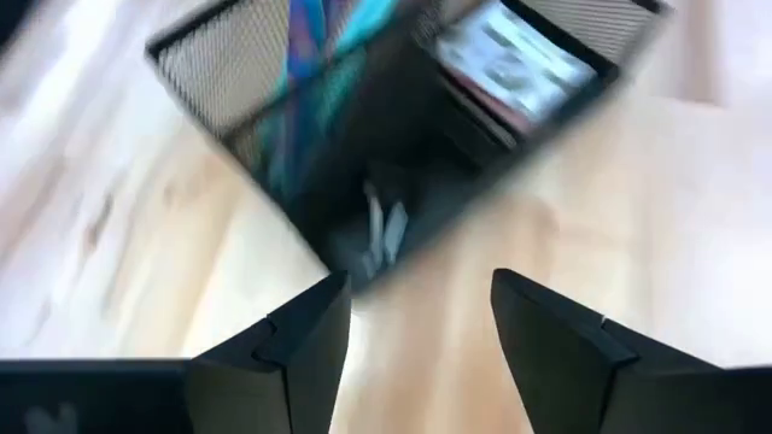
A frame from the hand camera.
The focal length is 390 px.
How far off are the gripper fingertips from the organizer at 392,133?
About 10.2 centimeters.
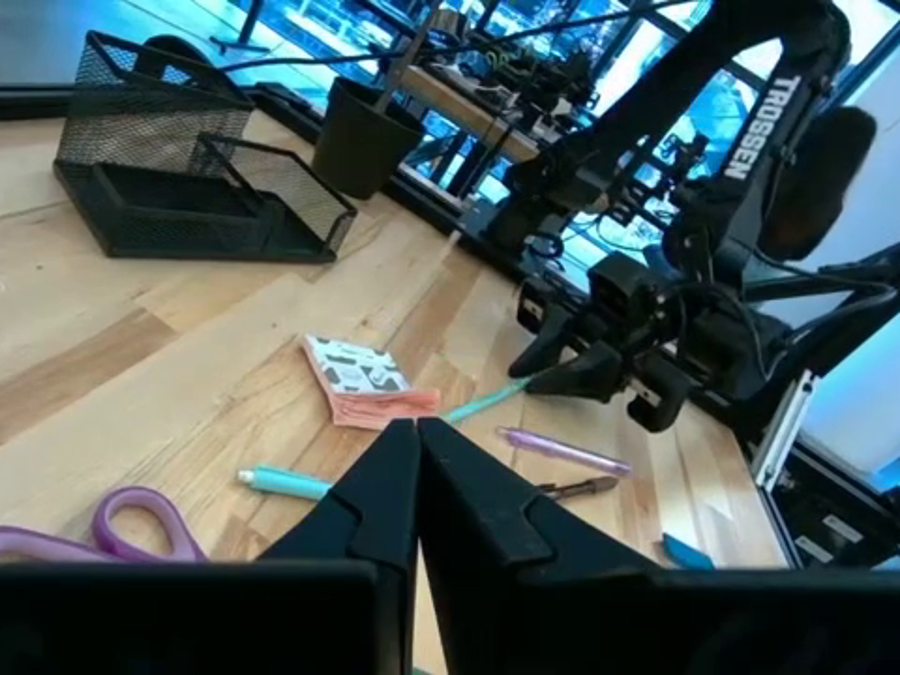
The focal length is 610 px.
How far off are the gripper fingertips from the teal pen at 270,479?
About 20.3 centimeters.
